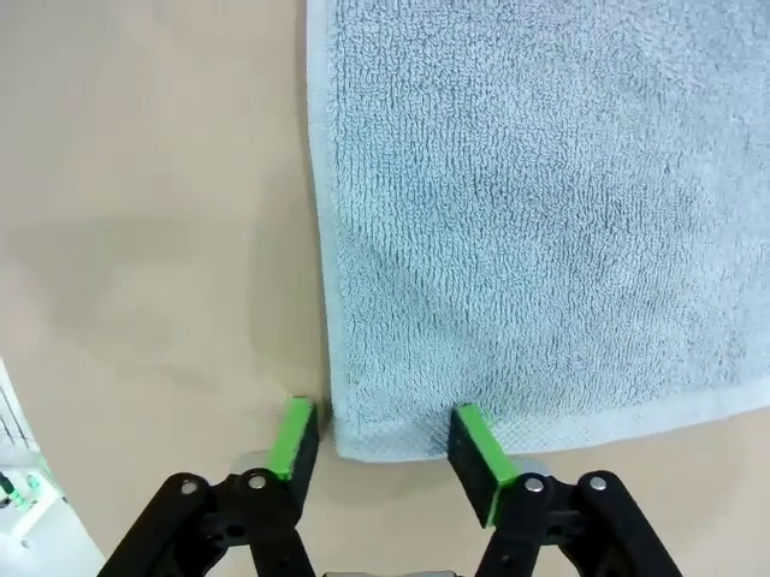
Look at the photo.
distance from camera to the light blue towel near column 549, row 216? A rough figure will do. approx. 123 mm
